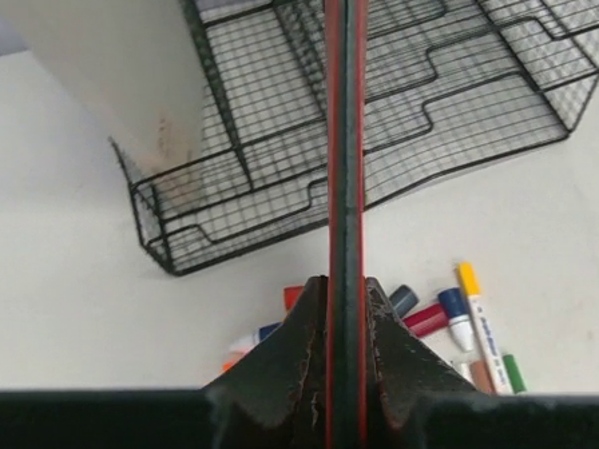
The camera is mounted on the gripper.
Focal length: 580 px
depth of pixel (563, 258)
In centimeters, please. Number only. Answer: 48.2
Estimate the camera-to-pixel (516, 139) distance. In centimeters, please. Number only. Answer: 54.5
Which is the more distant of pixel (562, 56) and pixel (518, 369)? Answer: pixel (562, 56)
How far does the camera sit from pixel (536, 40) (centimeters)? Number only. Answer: 60.4
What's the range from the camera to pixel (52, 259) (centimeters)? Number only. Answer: 57.1
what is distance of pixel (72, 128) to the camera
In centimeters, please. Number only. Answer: 64.8
